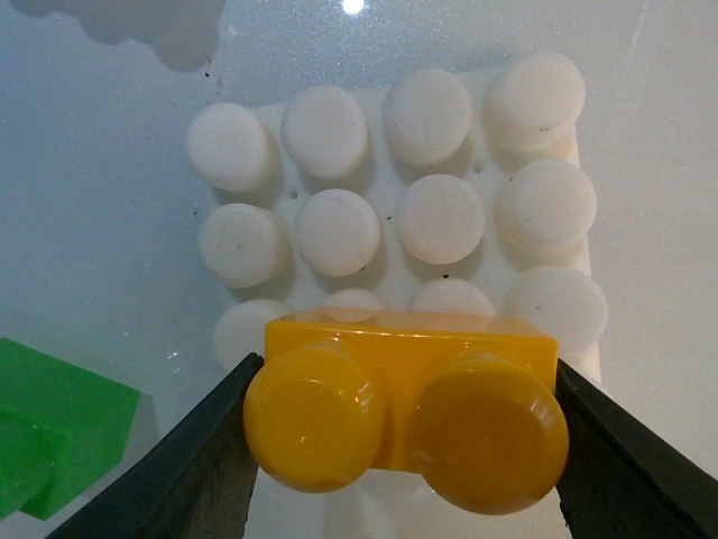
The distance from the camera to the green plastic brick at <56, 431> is 5 in.
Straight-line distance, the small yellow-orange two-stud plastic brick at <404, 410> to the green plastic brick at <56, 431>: 4 in.
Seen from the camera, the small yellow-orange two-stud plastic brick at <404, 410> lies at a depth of 3 in.
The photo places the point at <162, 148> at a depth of 7 in.
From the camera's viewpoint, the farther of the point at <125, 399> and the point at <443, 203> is the point at <125, 399>.
